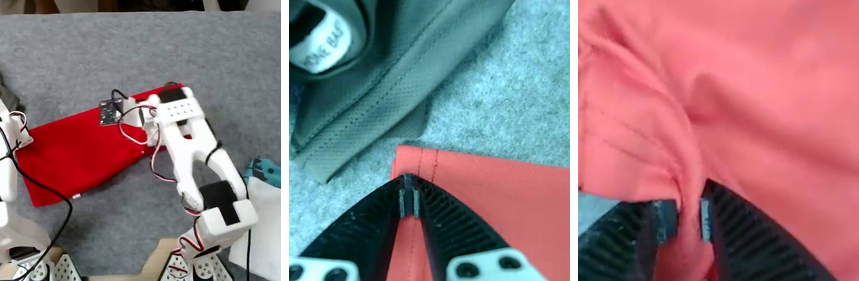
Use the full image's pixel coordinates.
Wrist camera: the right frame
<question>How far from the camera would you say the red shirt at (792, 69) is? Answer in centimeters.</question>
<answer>15.0 cm</answer>
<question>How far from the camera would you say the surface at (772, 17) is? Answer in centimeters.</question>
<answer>14.3 cm</answer>
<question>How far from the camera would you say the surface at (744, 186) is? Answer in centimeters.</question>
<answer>16.2 cm</answer>
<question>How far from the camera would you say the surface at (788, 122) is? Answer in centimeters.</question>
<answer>15.4 cm</answer>
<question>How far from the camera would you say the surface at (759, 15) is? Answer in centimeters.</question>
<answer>14.2 cm</answer>
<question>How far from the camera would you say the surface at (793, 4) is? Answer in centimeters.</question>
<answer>14.2 cm</answer>
